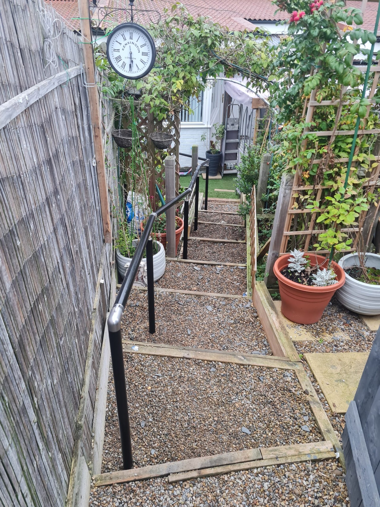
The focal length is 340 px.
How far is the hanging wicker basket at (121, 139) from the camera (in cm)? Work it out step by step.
Edge pixels: (112, 135), (132, 135)
True span ≈ 23.3 cm
Apparent span = 132 - 112 = 20 px
Depth = focal length · true span / apparent span = 340 · 23.3 / 20 = 396.1 cm
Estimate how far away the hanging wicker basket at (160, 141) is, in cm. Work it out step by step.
Edge pixels: (149, 138), (173, 138)
True span ≈ 31.2 cm
Apparent span = 173 - 149 = 24 px
Depth = focal length · true span / apparent span = 340 · 31.2 / 24 = 442.0 cm
